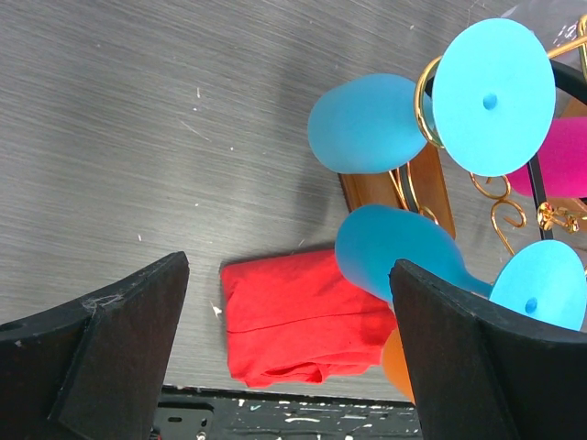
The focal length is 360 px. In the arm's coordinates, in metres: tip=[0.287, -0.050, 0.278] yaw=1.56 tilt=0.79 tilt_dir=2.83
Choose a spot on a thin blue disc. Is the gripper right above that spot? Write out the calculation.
Thin blue disc: pixel (493, 93)
Where the gripper would land: (221, 205)
Error right in the picture ≈ 0.109 m
Error up in the picture ≈ 0.078 m
Picture right, in the arm's axes = (cos(yaw), sin(yaw)) = (cos(1.56), sin(1.56)) = (0.011, 1.000)
Picture up, in the arm's axes = (-sin(yaw), cos(yaw)) = (-1.000, 0.011)
Move = error right × picture right + error up × picture up = 0.109 × (0.011, 1.000) + 0.078 × (-1.000, 0.011) = (-0.077, 0.110) m
New position = tip + move = (0.287, -0.050) + (-0.077, 0.110) = (0.210, 0.060) m
Distance to move = √((-0.077)² + 0.110²) = 0.134 m
Lined up (within 0.02 m)? 0.134 ≥ 0.02, so no
